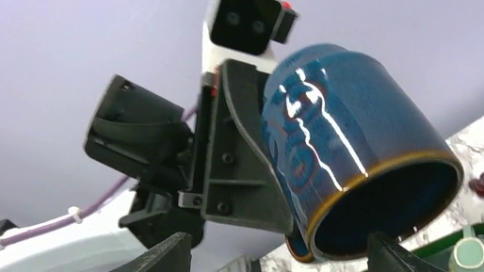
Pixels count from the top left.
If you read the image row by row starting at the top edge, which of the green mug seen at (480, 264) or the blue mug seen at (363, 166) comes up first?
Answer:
The blue mug
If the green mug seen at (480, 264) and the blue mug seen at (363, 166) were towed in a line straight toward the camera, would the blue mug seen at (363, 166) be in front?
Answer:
Yes
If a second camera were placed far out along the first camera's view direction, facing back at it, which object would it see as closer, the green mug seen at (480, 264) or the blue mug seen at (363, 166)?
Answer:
The green mug
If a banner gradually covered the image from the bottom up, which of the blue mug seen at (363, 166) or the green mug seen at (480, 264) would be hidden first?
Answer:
The green mug
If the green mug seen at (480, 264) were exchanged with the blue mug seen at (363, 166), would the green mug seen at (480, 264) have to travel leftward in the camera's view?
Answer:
Yes
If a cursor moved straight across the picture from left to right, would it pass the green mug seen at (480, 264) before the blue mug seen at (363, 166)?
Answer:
No
